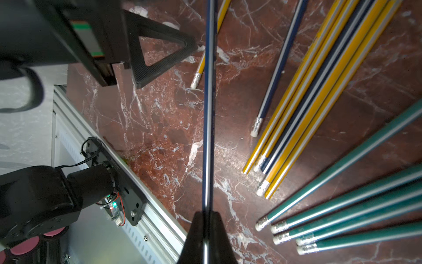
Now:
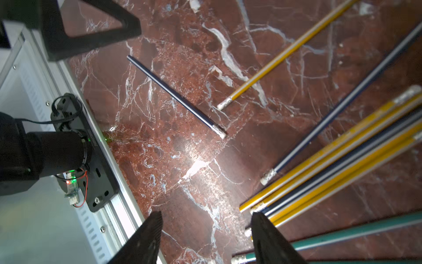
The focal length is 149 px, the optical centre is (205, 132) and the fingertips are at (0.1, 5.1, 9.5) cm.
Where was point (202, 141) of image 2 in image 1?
[190, 124]
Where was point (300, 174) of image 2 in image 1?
[284, 108]
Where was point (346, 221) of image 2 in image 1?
[358, 134]
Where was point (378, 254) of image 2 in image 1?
[415, 155]
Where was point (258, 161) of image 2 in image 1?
[243, 117]
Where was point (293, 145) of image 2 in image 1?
[267, 83]
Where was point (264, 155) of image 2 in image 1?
[246, 108]
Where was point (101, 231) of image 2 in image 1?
[144, 240]
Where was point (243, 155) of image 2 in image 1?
[228, 118]
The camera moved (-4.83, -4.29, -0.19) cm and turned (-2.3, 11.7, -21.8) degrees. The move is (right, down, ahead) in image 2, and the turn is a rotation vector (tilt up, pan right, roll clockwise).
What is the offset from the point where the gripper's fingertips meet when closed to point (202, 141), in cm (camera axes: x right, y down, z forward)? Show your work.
In image 1: (190, 124)
Lens distortion: small
Corrected for the turn = (190, 124) rotated by (2.3, -11.7, 21.8) degrees = (164, 107)
Disparity in x = 164 - 202 = -38 px
Pixels from centre = 164 - 205 = -41 px
Depth = (focal length * move right - pixels from centre * move ahead) / disparity = (149 * (-4.83) - (-41) * (-0.19)) / (-38) = (-719.67 - 7.79) / (-38) = -727.46 / (-38) = 19.1 cm
Right of the camera = (x - centre x) * depth / focal length = (202 - 205) * 19.1 / 149 = -0.4 cm
Down from the camera = (y - centre y) * depth / focal length = (141 - 132) * 19.1 / 149 = 1.2 cm
From the fingertips = (right, down, depth) - fingertips = (-0.4, 1.2, 19.1) - (0.1, 5.1, 9.5) = (-0.5, -3.9, 9.6) cm
Between the fingers? no
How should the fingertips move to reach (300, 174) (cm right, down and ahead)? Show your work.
In image 1: (284, 108)
Lens distortion: small
Corrected for the turn = (284, 108) rotated by (2.3, -11.7, 21.8) degrees = (253, 127)
Disparity in x = 253 - 300 = -47 px
Pixels from centre = 253 - 205 = 48 px
Depth = (focal length * move right - pixels from centre * move ahead) / disparity = (149 * (-4.83) - 48 * (-0.19)) / (-47) = (-719.67 - (-9.12)) / (-47) = -710.55 / (-47) = 15.1 cm
Right of the camera ≈ 9.6 cm
Down from the camera ≈ 4.0 cm
From the fingertips = (right, down, depth) - fingertips = (9.6, 4.0, 15.1) - (0.1, 5.1, 9.5) = (9.5, -1.1, 5.6) cm
Between the fingers? no
